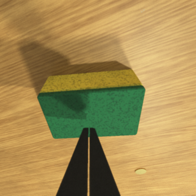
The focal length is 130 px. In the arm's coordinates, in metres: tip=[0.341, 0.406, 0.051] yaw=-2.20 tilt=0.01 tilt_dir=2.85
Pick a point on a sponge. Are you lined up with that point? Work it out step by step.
Sponge: pixel (92, 103)
Where the gripper would land: (89, 118)
Offset right in the image ≈ 0.004 m
Offset up in the image ≈ 0.019 m
Image right, in the arm's axes = (cos(yaw), sin(yaw)) = (cos(-2.20), sin(-2.20)) = (-0.589, -0.808)
Image up, in the arm's axes = (-sin(yaw), cos(yaw)) = (0.808, -0.589)
Move = offset right × image right + offset up × image up = 0.004 × (-0.589, -0.808) + 0.019 × (0.808, -0.589) = (0.013, -0.014) m
New position = tip + move = (0.341, 0.406) + (0.013, -0.014) = (0.354, 0.392) m
Distance to move = √(0.013² + (-0.014)²) = 0.019 m
Lined up (within 0.02 m)? 0.019 < 0.02, so yes
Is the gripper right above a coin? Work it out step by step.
Coin: pixel (140, 171)
Where the gripper would land: (89, 118)
Offset right in the image ≈ 0.108 m
Offset up in the image ≈ -0.189 m
Image right, in the arm's axes = (cos(yaw), sin(yaw)) = (cos(-2.20), sin(-2.20)) = (-0.589, -0.808)
Image up, in the arm's axes = (-sin(yaw), cos(yaw)) = (0.808, -0.589)
Move = offset right × image right + offset up × image up = 0.108 × (-0.589, -0.808) + (-0.189) × (0.808, -0.589) = (-0.216, 0.024) m
New position = tip + move = (0.341, 0.406) + (-0.216, 0.024) = (0.125, 0.430) m
Distance to move = √((-0.216)² + 0.024²) = 0.217 m
Lined up (within 0.02 m)? 0.217 ≥ 0.02, so no
